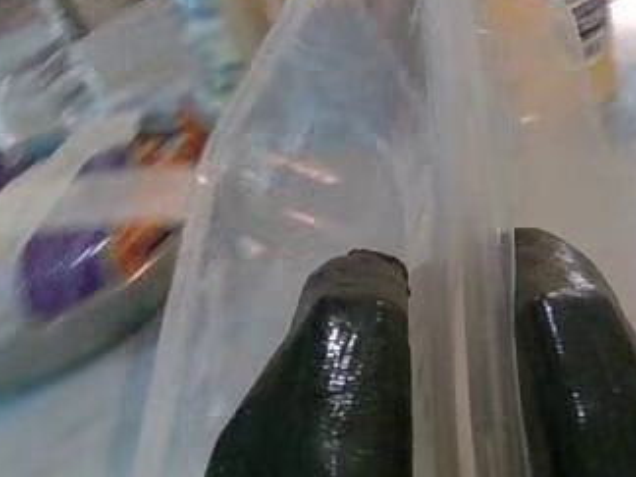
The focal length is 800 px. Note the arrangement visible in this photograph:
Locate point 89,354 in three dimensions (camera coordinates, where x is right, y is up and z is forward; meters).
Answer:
(-0.070, -0.036, 0.254)

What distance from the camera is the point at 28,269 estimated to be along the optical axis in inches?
10.22

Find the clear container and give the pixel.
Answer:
[338, 150]

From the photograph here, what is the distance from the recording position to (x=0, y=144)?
0.443m

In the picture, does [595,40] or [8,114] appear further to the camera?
[8,114]

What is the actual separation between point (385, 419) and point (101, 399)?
0.189m

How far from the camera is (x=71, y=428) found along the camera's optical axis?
0.232 meters

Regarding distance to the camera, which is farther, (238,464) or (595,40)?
(595,40)

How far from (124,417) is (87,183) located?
93 millimetres

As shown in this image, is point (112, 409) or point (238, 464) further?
point (112, 409)

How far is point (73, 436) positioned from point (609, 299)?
0.190m

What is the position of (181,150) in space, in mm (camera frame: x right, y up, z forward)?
(-49, 32, 292)

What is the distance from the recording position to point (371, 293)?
73 mm

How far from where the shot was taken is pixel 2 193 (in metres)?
0.306

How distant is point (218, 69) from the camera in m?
0.370

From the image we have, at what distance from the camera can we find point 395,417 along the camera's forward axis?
0.064m

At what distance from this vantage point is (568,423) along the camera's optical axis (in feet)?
0.211
